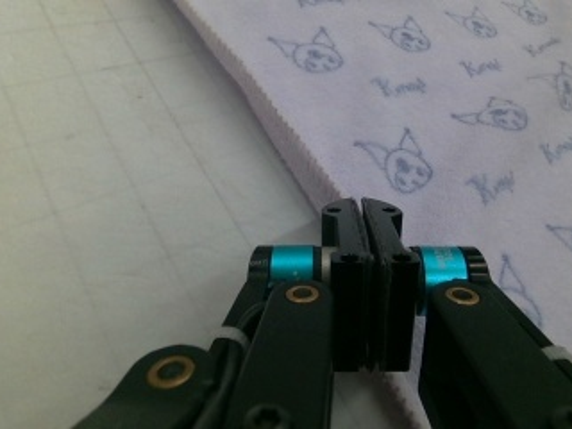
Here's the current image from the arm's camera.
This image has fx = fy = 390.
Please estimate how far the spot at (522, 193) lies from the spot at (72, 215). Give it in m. 0.15
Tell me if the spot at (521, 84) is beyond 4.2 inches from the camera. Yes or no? Yes.
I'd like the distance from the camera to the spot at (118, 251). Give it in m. 0.10
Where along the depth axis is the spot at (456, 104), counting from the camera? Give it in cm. 16
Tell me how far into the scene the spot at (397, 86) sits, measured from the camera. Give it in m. 0.16
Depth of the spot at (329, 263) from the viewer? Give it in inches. 3
